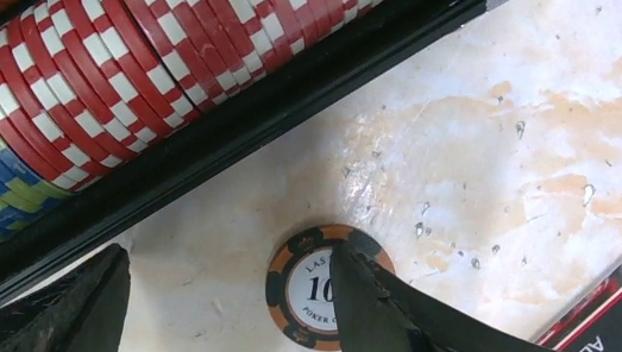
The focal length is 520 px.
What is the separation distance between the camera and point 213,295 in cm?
15.5

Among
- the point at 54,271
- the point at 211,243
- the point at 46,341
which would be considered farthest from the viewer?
the point at 211,243

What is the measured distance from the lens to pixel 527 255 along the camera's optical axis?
0.548 ft

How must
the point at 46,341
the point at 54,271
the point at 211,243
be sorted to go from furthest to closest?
the point at 211,243
the point at 54,271
the point at 46,341

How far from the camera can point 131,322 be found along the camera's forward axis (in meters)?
0.153

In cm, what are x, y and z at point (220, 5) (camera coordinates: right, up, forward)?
(-1.7, 3.2, 9.7)

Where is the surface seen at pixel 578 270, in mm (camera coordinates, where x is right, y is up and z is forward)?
(82, -30, 170)

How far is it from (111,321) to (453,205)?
0.104m

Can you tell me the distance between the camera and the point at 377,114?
0.503 ft

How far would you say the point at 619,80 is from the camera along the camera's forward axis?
16.2 cm

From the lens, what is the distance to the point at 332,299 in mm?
158

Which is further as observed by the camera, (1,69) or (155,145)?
(155,145)

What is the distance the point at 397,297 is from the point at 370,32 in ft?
0.199

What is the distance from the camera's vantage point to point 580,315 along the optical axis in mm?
171

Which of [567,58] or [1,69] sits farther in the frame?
[567,58]

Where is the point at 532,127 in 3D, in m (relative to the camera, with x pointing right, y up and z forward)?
(0.064, 0.014, 0.161)

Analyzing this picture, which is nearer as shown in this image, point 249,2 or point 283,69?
point 249,2

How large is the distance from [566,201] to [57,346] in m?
0.147

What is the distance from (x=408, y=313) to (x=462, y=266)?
0.075 m

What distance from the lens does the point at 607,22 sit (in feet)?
0.521

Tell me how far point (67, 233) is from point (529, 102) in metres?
0.133

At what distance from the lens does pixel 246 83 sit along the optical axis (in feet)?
0.369

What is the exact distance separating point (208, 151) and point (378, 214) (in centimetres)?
6.4
